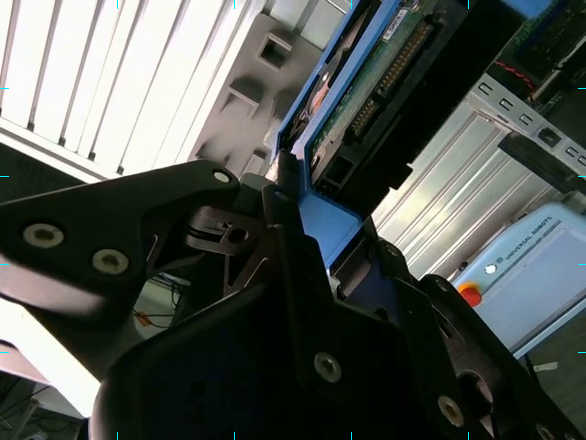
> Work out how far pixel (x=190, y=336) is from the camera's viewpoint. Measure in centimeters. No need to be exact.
7 cm
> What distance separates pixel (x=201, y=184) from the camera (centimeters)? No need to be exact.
10 cm
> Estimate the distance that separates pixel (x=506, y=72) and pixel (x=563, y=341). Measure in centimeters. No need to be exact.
216 cm
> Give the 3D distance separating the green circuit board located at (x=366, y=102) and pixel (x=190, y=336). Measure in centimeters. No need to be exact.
9 cm
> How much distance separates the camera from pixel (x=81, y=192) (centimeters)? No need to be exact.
8 cm
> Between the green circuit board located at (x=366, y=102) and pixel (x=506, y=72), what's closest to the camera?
the green circuit board located at (x=366, y=102)
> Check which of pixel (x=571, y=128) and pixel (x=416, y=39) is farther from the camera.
pixel (x=571, y=128)
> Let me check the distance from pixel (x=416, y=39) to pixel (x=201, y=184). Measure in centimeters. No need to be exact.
8 cm
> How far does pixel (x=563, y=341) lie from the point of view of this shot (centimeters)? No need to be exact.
186 cm
